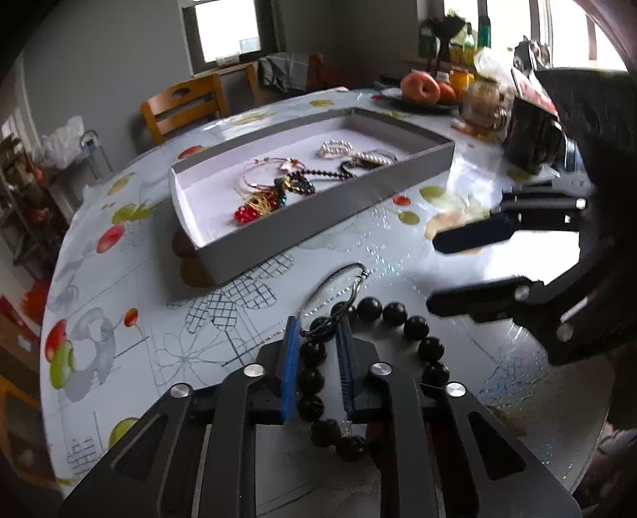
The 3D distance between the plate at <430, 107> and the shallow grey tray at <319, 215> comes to 0.471 m.
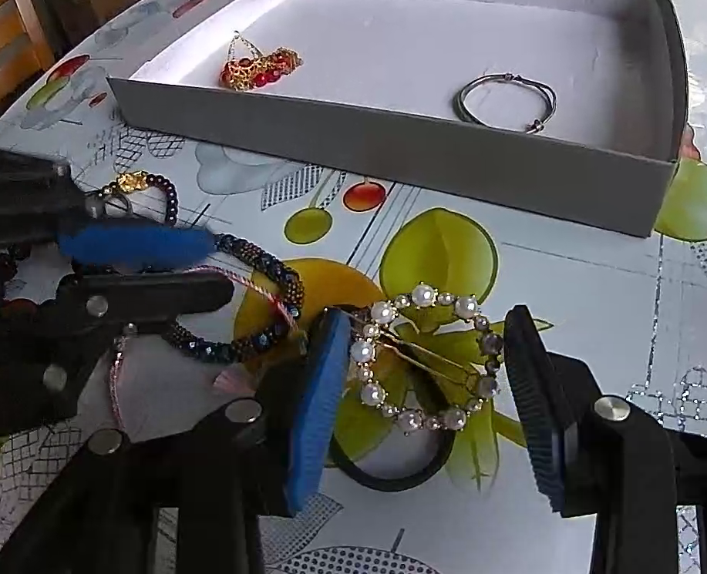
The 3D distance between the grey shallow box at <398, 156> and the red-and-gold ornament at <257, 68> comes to 0.134 m.
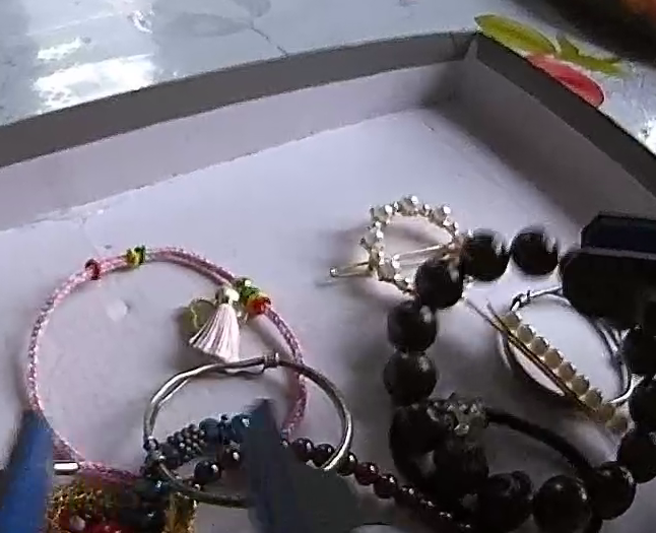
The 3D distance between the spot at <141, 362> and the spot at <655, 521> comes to 0.153 m.
